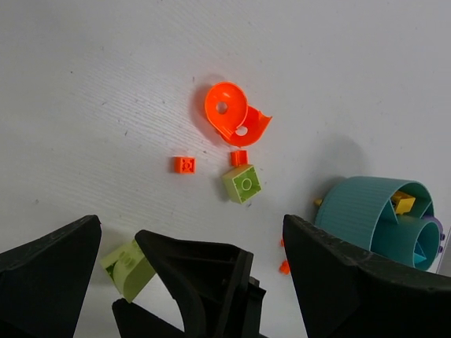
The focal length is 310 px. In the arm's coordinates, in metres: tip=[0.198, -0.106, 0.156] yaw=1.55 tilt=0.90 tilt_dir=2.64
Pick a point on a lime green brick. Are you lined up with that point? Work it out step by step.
Lime green brick: at (242, 181)
Where the gripper would land if it went straight down: (111, 189)
Error right in the picture ≈ 0.132 m
Error up in the picture ≈ 0.001 m
Picture right, in the arm's axes = (cos(yaw), sin(yaw)) = (cos(1.55), sin(1.55)) = (0.021, 1.000)
Picture up, in the arm's axes = (-sin(yaw), cos(yaw)) = (-1.000, 0.021)
Move = error right · picture right + error up · picture up = 0.132 · (0.021, 1.000) + 0.001 · (-1.000, 0.021) = (0.002, 0.132) m
Target = tip + move = (0.198, -0.106) + (0.002, 0.132) = (0.200, 0.026) m
Length of the move = √(0.002² + 0.132²) = 0.132 m
Lined up (within 0.02 m)? 0.132 ≥ 0.02, so no
